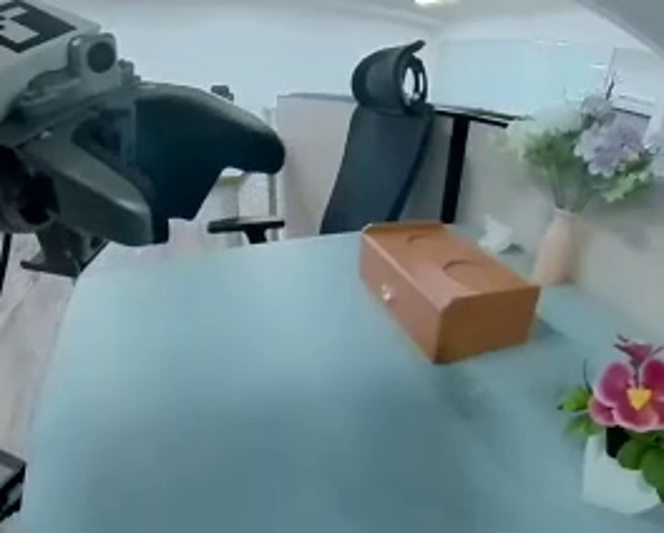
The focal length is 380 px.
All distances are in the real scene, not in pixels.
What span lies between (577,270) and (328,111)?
1.336 metres

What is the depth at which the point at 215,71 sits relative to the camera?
574.1cm

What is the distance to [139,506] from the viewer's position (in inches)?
10.32

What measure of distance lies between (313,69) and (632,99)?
455.3 cm

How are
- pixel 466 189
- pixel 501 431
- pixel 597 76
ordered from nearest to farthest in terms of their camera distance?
pixel 501 431
pixel 466 189
pixel 597 76

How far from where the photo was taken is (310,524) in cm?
24.0

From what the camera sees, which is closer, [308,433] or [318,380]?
[308,433]

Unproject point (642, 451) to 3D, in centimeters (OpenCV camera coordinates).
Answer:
(19.4, 11.0, 16.5)

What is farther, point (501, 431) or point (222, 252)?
point (222, 252)

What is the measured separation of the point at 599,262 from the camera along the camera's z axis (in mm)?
565

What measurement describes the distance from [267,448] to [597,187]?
0.563m

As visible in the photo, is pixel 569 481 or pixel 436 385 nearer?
pixel 569 481

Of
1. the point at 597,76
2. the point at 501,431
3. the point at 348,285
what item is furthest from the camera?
the point at 597,76

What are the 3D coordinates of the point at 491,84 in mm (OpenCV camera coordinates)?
(2263, -2934, 5507)

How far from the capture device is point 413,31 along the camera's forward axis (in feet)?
19.576

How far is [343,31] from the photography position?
5839 millimetres

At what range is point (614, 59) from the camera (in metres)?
4.090

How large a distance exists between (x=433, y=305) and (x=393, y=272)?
9.9 cm

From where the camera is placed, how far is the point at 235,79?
5.838 metres

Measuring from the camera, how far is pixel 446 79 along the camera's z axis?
19.856 ft

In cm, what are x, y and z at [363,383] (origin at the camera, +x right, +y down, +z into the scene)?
(3.0, 12.0, 38.3)

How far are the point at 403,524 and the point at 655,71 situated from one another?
231.77 inches

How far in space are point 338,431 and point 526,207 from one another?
0.610 meters
